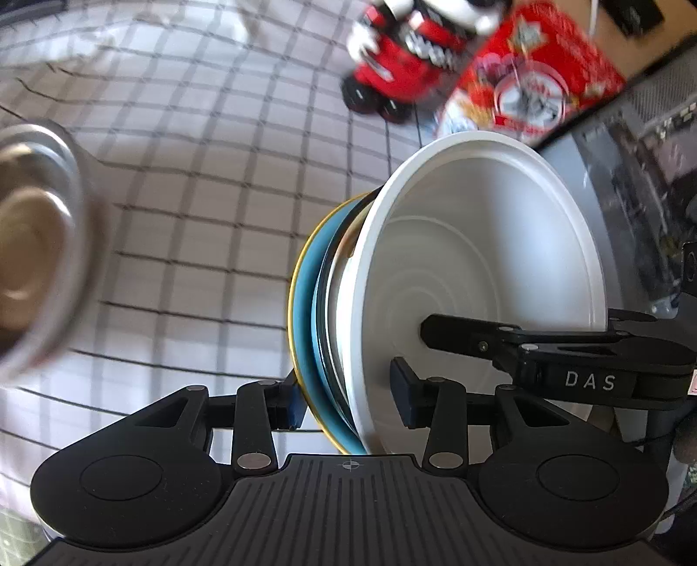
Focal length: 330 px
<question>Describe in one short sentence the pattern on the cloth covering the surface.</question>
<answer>The cloth is white with a grid of dark crossing lines.</answer>
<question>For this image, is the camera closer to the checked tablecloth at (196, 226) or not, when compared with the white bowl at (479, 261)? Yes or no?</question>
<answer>no</answer>
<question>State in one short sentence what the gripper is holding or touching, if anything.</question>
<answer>The gripper is at a stack of dishes with a white bowl on the near side.</answer>
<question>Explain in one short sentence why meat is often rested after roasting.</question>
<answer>Resting lets the juices settle so that less runs out when the meat is cut.</answer>
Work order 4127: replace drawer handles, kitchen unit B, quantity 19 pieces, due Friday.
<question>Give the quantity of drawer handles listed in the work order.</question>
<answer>19 pieces</answer>
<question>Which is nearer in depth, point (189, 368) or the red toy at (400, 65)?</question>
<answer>point (189, 368)</answer>
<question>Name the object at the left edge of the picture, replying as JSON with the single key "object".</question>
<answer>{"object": "metal bowl"}</answer>
